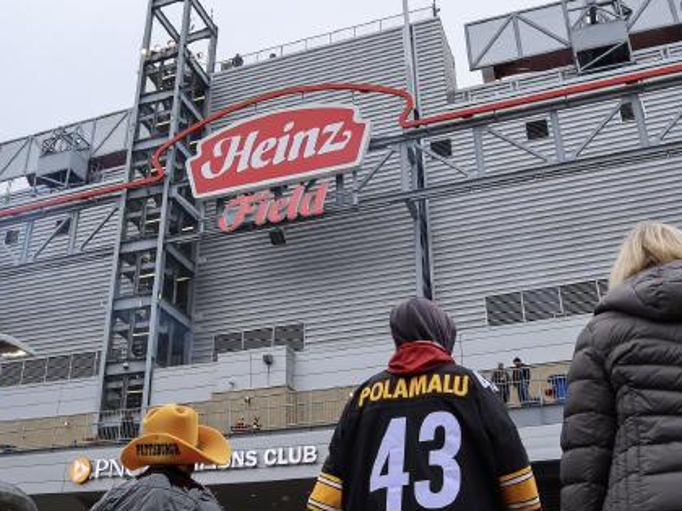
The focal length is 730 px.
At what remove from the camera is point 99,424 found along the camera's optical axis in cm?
2223

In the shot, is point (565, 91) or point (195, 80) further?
point (195, 80)

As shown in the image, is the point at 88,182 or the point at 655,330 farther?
the point at 88,182

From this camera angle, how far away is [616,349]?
239cm

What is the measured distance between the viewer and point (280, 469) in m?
17.8

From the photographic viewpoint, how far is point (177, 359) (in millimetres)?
24527

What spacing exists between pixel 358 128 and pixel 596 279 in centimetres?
851

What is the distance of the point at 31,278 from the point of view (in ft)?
94.1

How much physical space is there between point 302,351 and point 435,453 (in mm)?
19398

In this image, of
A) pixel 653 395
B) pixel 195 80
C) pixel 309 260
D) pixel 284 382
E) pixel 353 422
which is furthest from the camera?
pixel 195 80

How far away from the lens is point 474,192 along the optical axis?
2405cm

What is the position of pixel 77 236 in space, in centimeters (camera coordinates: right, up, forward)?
(-1051, 77, 2909)

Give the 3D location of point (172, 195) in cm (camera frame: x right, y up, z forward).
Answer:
(-590, 210, 2566)

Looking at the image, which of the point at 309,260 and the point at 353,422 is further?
the point at 309,260

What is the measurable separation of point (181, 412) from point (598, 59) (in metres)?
24.0

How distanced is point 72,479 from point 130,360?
16.4 ft

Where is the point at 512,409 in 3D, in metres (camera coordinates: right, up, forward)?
(3.90, -3.51, 16.43)

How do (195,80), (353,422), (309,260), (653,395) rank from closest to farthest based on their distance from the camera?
(653,395) → (353,422) → (309,260) → (195,80)

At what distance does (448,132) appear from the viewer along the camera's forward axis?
22647 mm

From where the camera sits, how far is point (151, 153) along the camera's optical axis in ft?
91.9

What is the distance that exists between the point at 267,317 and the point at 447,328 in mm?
21459

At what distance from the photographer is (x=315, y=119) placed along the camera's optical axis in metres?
23.4

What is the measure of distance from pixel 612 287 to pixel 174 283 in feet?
77.9
